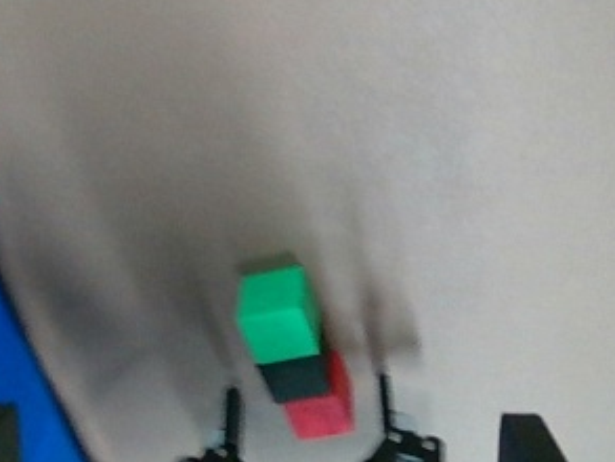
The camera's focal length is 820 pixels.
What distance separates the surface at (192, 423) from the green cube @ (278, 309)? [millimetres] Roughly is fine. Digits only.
153

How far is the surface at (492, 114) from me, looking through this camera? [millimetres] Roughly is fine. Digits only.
384

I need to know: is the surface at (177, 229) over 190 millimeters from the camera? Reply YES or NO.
YES

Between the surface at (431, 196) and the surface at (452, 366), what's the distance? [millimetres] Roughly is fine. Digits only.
127

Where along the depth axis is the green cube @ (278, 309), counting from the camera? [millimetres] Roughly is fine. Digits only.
428

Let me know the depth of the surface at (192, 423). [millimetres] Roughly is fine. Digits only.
541

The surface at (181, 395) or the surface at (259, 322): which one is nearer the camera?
surface at (259, 322)

